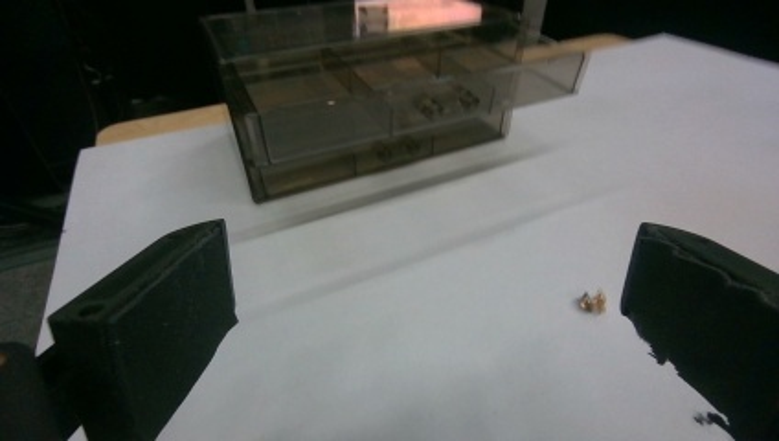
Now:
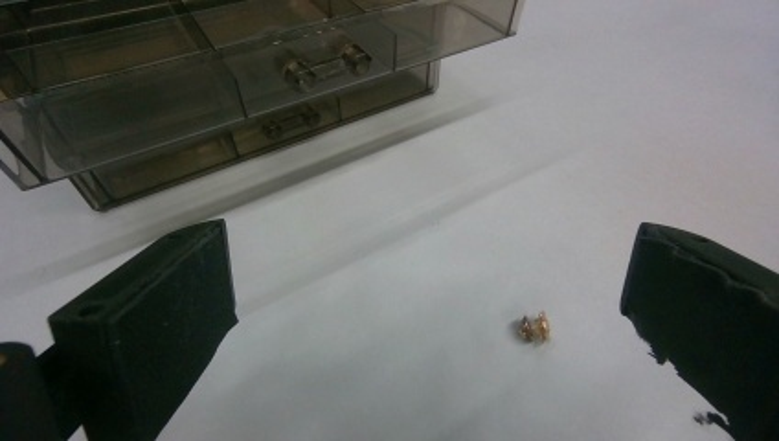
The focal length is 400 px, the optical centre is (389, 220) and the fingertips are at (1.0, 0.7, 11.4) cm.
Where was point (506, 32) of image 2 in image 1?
[570, 90]
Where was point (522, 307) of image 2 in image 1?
[584, 288]
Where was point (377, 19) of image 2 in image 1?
[480, 76]
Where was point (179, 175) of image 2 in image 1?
[312, 183]
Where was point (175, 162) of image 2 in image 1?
[312, 173]
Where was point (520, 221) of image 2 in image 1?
[580, 232]
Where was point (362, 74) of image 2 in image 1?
[471, 112]
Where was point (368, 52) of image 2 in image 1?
[477, 96]
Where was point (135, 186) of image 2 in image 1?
[283, 187]
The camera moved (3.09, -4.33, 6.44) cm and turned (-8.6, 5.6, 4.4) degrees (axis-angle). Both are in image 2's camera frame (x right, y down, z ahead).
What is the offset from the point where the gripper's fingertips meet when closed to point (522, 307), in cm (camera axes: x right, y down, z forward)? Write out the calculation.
Same point in image 1: (584, 288)
Lens distortion: small
Corrected for the turn = (584, 288) rotated by (8.6, -5.6, -4.4) degrees = (538, 213)
Disparity in y = 213 − 307 = -94 px
Pixels from centre = 213 − 220 = -7 px
Depth = (focal length × move down − pixels from centre × move ahead) ÷ disparity = (400 × (-4.33) − (-7) × 6.44) ÷ (-94) = (-1732 − (-45.08)) ÷ (-94) = -1686.92 ÷ (-94) = 17.9 cm
Right of the camera = (x − centre x) × depth ÷ focal length = (522 − 389) × 17.9 ÷ 400 = 6.0 cm
Down from the camera = (y − centre y) × depth ÷ focal length = (307 − 220) × 17.9 ÷ 400 = 3.9 cm
Offset = (right, down, depth) − fingertips = (6.0, 3.9, 17.9) − (1.0, 0.7, 11.4) = (5.0, 3.2, 6.5) cm
Would the fingertips close on that exact spot? no
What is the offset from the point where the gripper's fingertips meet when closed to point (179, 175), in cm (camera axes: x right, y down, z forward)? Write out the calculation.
Same point in image 1: (312, 183)
Lens distortion: small
Corrected for the turn = (312, 183) rotated by (8.6, -5.6, -4.4) degrees = (263, 127)
Disparity in x = 263 − 179 = 84 px
Pixels from centre = 263 − 389 = -126 px
Depth = (focal length × move right − pixels from centre × move ahead) ÷ disparity = (400 × 3.09 − (-126) × 6.44) ÷ 84 = (1236 − (-811.44)) ÷ 84 = 2047.44 ÷ 84 = 24.4 cm
Right of the camera = (x − centre x) × depth ÷ focal length = (179 − 389) × 24.4 ÷ 400 = -12.8 cm
Down from the camera = (y − centre y) × depth ÷ focal length = (175 − 220) × 24.4 ÷ 400 = -2.7 cm
Offset = (right, down, depth) − fingertips = (-12.8, -2.7, 24.4) − (1.0, 0.7, 11.4) = (-13.8, -3.4, 13.0) cm
Would the fingertips close on that exact spot? no
